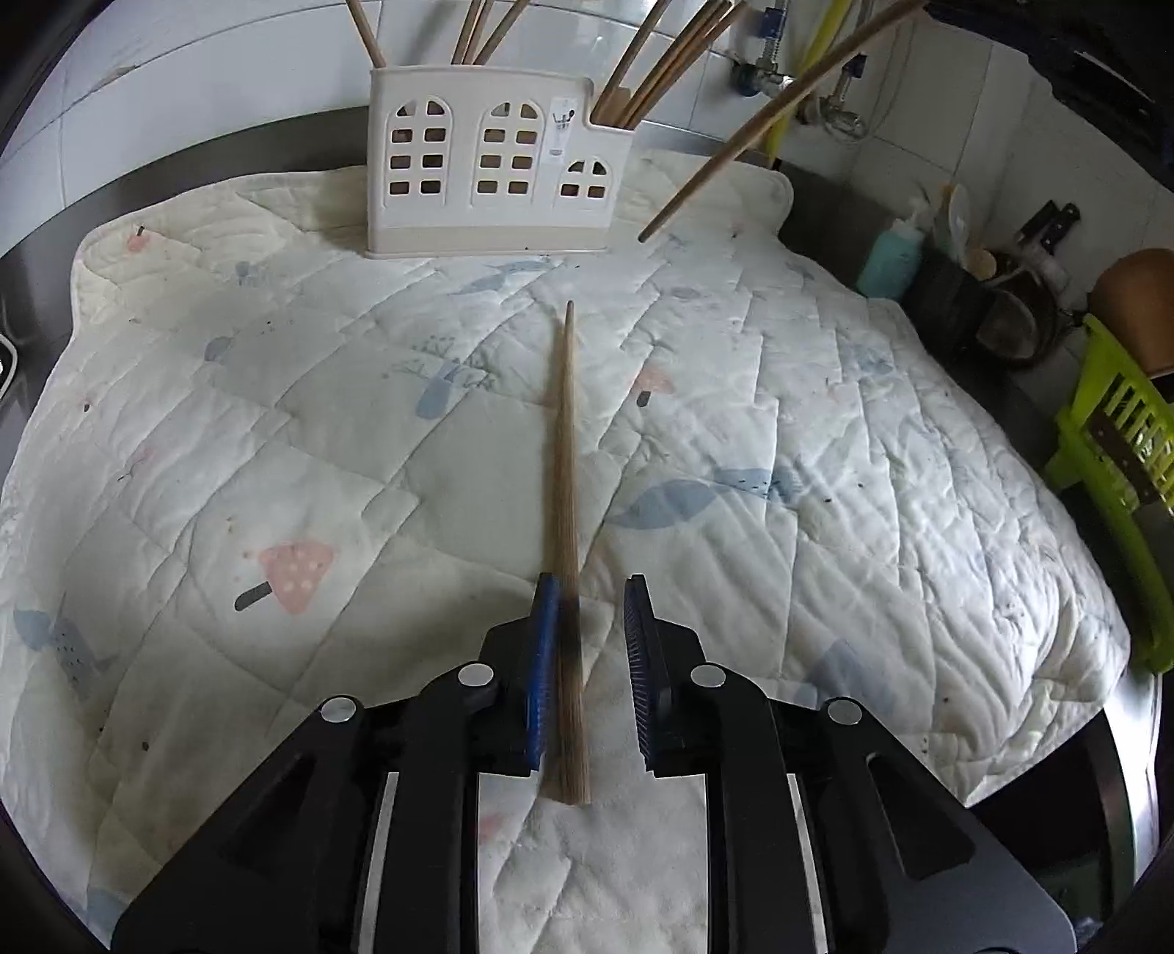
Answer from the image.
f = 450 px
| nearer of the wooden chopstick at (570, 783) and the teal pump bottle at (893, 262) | The wooden chopstick. |
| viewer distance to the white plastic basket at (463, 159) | 23.8 centimeters. |
